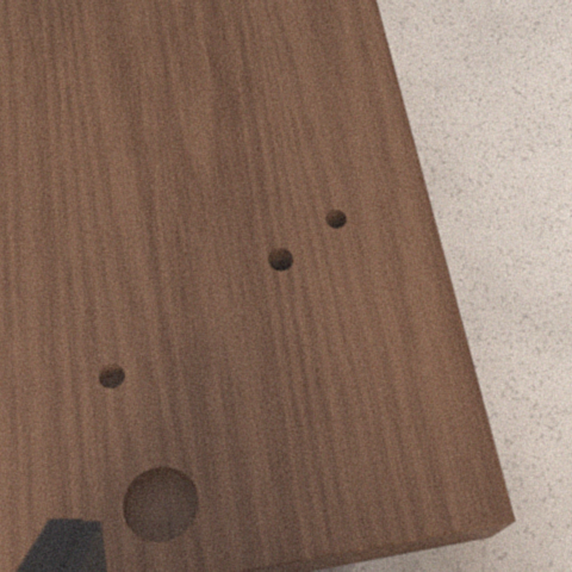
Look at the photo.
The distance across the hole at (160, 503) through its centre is 1.7 cm.
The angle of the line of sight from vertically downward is 25°.
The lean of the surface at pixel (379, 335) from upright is 90°.
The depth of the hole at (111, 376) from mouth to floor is 0.6 cm.
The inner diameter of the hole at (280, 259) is 0.7 cm.
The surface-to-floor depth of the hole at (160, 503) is 0.8 cm.
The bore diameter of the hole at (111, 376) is 0.6 cm.
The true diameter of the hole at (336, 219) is 0.6 cm.
